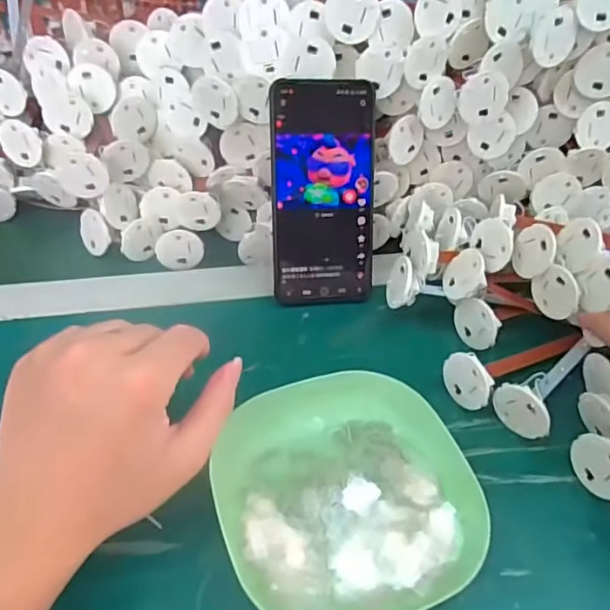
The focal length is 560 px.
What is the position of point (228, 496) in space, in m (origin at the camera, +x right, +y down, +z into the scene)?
(-0.044, 0.110, 0.319)

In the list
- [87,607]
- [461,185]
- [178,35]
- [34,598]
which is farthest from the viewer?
[461,185]

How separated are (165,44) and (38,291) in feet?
0.742

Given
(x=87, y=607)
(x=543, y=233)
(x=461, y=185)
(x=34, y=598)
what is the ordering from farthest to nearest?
(x=461, y=185), (x=543, y=233), (x=87, y=607), (x=34, y=598)

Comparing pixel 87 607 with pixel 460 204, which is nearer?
pixel 87 607

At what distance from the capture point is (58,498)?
235mm

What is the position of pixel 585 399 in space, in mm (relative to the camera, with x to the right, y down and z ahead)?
(186, 63, 370)

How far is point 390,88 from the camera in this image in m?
0.423

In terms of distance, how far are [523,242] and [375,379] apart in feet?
0.511

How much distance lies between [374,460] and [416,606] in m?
0.085

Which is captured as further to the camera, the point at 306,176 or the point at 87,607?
the point at 306,176

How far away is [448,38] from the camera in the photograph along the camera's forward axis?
0.415m

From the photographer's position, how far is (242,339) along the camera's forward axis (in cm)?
40.8

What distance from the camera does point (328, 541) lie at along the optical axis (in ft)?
1.014

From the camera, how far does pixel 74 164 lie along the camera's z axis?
1.384 feet

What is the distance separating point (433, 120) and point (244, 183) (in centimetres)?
16.0

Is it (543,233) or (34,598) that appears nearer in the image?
(34,598)

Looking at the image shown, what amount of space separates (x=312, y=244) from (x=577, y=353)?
209 mm

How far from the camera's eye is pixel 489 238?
41.2 centimetres

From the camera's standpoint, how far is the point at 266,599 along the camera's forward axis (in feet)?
0.928

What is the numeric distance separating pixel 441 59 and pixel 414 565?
0.350 m

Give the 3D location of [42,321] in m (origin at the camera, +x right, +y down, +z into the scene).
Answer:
(-0.197, 0.013, 0.417)

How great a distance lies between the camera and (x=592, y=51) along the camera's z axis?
0.424m
